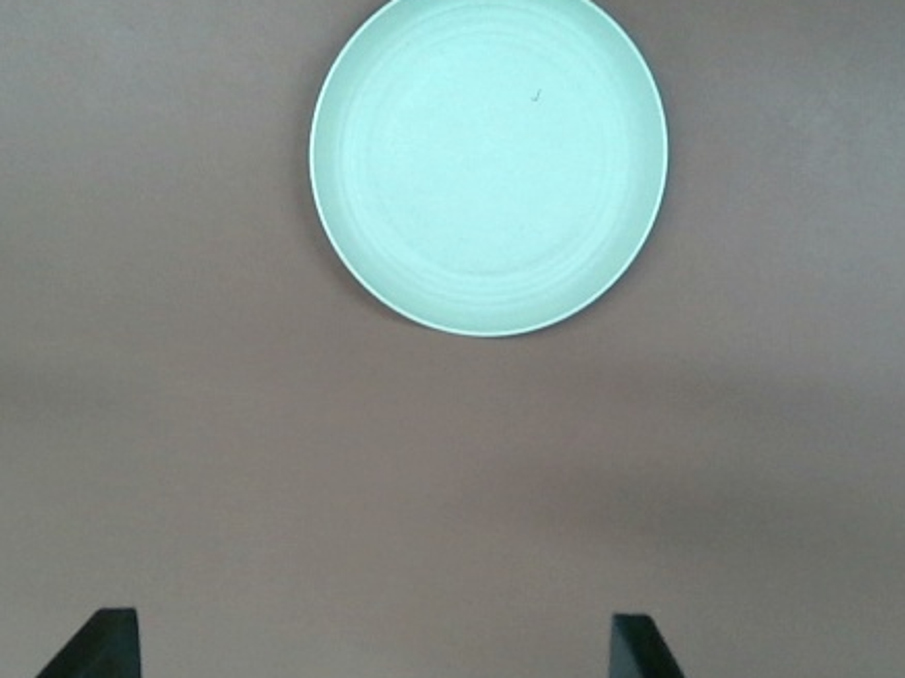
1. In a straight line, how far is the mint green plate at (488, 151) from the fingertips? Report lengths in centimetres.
40.2
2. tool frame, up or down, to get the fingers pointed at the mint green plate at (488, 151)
up
